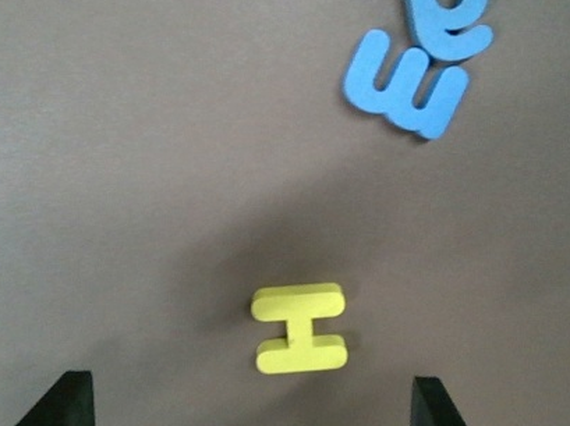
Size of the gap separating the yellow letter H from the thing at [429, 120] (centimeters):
5.7
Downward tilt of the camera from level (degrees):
75
